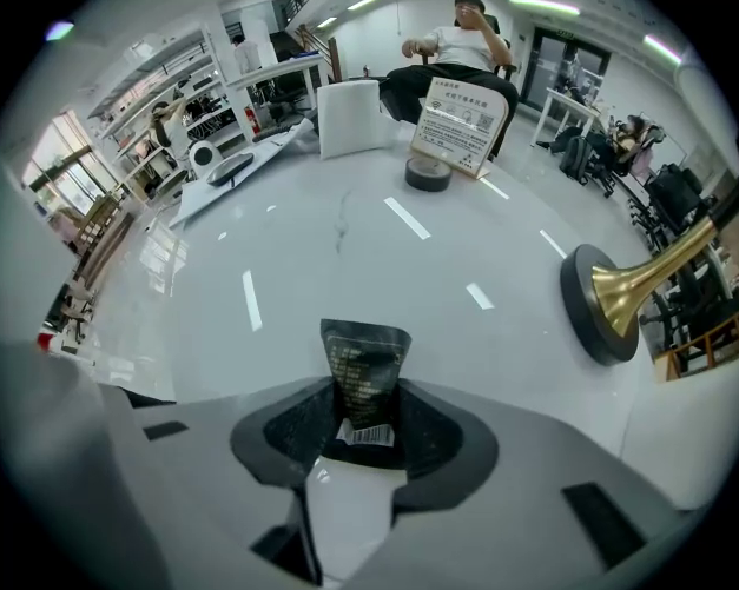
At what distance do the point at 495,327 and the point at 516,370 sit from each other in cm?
3.7

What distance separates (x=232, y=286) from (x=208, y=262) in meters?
0.070

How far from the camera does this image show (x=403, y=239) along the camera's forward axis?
0.161 metres

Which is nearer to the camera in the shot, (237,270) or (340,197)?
(237,270)

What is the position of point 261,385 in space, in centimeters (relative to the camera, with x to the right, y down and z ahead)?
(-8.4, 7.1, 11.7)

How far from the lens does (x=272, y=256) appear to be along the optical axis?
0.164 metres

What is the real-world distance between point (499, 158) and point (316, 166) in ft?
5.680

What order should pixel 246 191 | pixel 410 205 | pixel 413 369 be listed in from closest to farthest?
pixel 413 369
pixel 410 205
pixel 246 191

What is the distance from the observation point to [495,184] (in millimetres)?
195

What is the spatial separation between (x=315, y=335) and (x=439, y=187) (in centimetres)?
20.7

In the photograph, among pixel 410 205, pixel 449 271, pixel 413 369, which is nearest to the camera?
pixel 413 369

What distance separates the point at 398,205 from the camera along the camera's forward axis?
180mm

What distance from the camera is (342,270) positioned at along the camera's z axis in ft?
0.495

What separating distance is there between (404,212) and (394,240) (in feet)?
0.138

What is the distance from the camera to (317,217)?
182 mm

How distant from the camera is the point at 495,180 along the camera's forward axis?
0.654 ft

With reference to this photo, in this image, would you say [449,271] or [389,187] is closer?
[449,271]

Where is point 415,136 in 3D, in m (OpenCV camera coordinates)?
(0.072, -0.247, 0.216)

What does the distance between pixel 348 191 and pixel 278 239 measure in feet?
0.332

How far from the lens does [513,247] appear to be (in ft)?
0.496

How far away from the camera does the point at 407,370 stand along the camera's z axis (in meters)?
0.115

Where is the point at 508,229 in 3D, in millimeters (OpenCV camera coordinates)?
(155, -73, 161)
